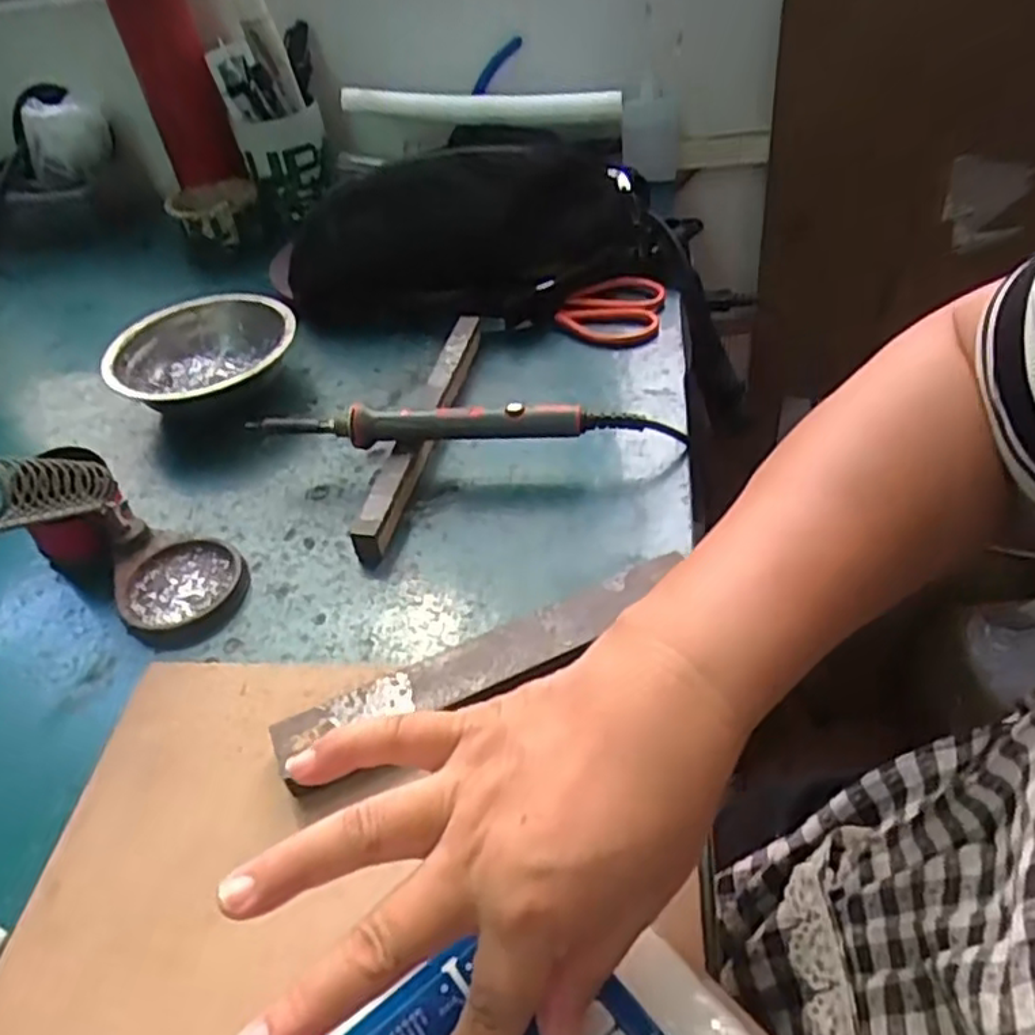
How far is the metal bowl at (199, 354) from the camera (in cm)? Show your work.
Endpoints: (109, 387), (294, 314)
True size ≈ 14.1 cm
Size in the image = √((294 − 109)² + (387 − 314)²) = 199 px
Focal length ≈ 800 px
Depth = focal length × true size ÷ size in the image = 800 × 14.1 ÷ 199 = 56.7 cm
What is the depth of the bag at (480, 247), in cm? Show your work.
Endpoints: (290, 250), (657, 238)
True size ≈ 26.7 cm
Size in the image = √((657 − 290)² + (250 − 238)²) = 367 px
Depth = focal length × true size ÷ size in the image = 800 × 26.7 ÷ 367 = 58.2 cm
